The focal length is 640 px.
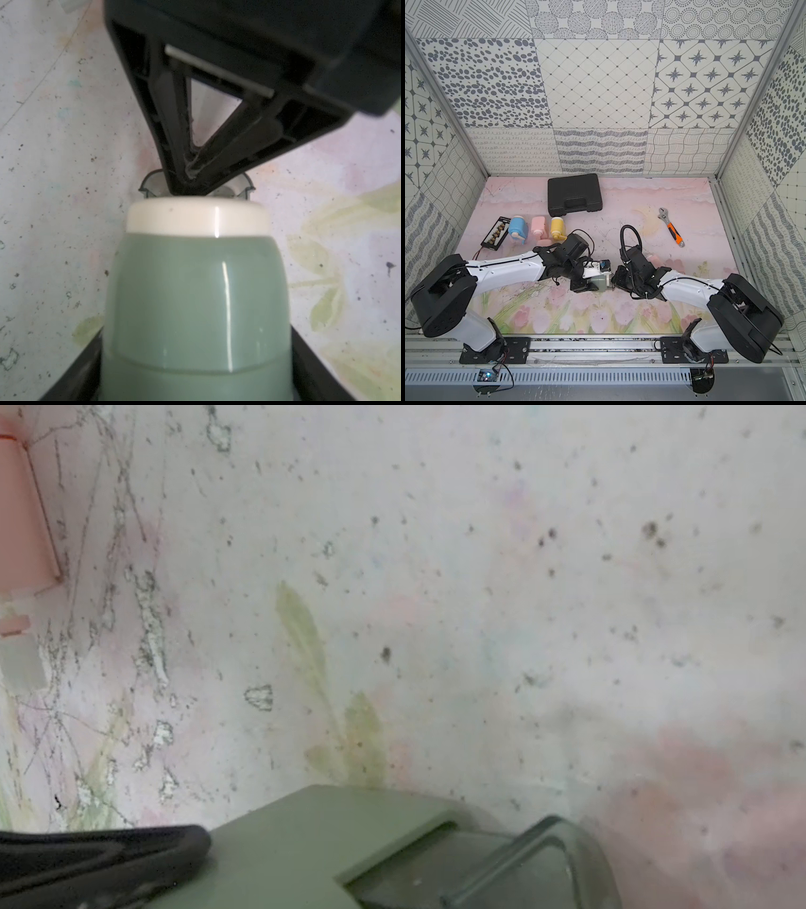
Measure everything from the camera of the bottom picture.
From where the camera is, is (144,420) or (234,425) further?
(144,420)

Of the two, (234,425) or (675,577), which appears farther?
(234,425)

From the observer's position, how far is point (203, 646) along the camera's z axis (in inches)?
7.92

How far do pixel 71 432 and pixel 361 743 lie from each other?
157 millimetres

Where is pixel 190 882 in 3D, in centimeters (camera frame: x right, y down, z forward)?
(-3.6, 3.7, 12.7)

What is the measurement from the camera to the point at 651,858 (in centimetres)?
9.7

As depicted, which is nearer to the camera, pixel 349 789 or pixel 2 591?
pixel 349 789

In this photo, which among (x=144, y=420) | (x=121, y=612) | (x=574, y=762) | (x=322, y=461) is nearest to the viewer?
(x=574, y=762)

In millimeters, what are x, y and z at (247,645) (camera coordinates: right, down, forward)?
(-38, -3, 182)

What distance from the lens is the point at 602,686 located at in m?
0.097

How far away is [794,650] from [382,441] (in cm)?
8.3

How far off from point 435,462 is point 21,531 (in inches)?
8.20

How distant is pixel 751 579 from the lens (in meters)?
0.075

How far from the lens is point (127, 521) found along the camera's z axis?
0.221 metres

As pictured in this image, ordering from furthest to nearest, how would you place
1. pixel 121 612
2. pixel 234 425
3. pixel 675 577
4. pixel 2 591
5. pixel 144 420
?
pixel 2 591
pixel 121 612
pixel 144 420
pixel 234 425
pixel 675 577

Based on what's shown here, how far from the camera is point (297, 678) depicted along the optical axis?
0.545 feet

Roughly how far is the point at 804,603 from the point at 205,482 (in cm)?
15.1

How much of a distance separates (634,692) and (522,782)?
0.102 feet

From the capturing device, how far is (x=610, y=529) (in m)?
0.090

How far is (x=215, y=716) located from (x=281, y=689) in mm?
41

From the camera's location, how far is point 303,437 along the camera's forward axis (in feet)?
0.467

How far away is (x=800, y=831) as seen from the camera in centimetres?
7.7

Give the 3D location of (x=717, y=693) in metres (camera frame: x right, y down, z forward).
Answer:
(0.044, 0.005, 0.082)
